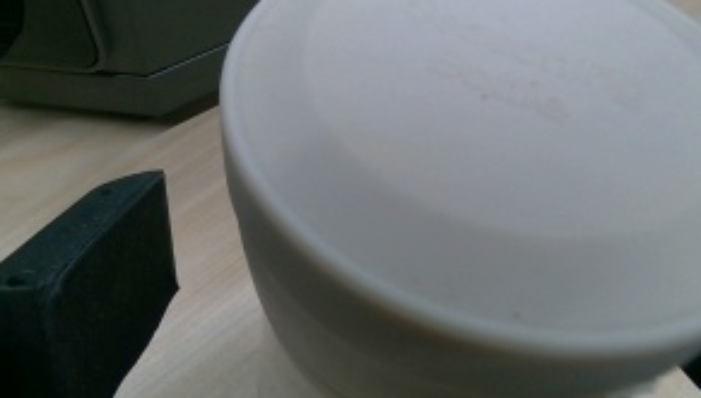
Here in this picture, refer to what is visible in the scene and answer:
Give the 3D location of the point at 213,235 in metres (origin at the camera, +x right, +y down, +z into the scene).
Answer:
(-0.048, 0.012, 0.182)

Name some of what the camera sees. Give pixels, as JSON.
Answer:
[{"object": "jar", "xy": [511, 145]}]

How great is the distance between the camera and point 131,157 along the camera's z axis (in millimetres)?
198

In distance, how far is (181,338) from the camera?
0.16 meters

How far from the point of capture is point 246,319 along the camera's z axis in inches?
6.47

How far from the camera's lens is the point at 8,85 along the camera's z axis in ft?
0.66

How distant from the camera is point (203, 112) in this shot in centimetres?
21.8

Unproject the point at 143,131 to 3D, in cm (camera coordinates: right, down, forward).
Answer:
(-8.3, -2.7, 20.7)

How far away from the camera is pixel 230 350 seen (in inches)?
6.20

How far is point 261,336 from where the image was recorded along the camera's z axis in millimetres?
161

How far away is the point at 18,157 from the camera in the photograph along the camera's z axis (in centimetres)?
19.3
